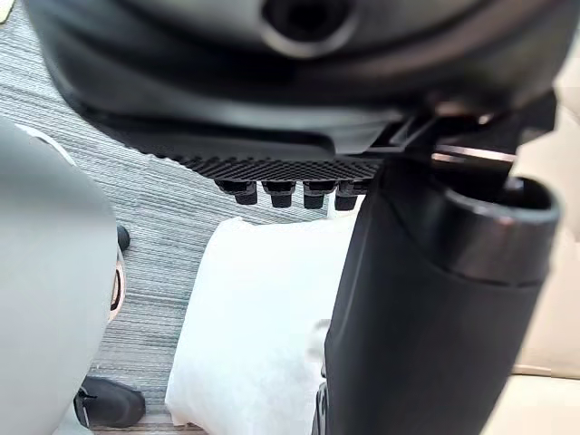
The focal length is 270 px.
Q: what is distance of the point at (171, 402) to the camera
Measure in cm.
A: About 45.5 cm from the camera.
Q: Compute the depth of the point at (28, 207) in camera coordinates. Measure in cm.
A: I'd say 13.2 cm.
Q: Is the point at (299, 409) nearer the camera than the point at (162, 383), or is it the reverse?
A: That would be the point at (299, 409).
Q: Estimate the distance between the camera and the point at (154, 254). Measure in cm.
A: 53.4 cm, roughly.
Q: Quick check: how far is the point at (28, 207) from the point at (171, 402)? Measure in cm.
A: I'd say 44.9 cm.
Q: Would you say the point at (103, 151) or the point at (347, 47) is farther from the camera?
A: I'd go with the point at (103, 151).
